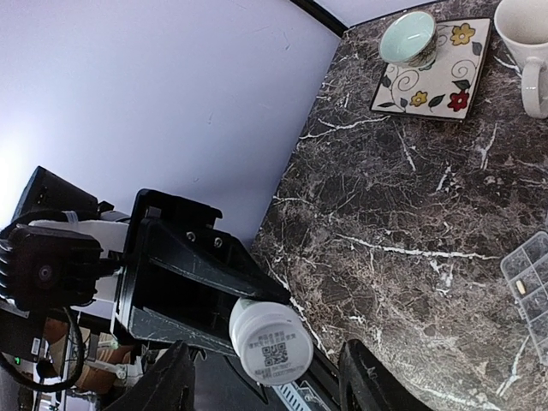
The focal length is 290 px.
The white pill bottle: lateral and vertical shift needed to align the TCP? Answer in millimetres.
Right 2 millimetres / up 6 millimetres.
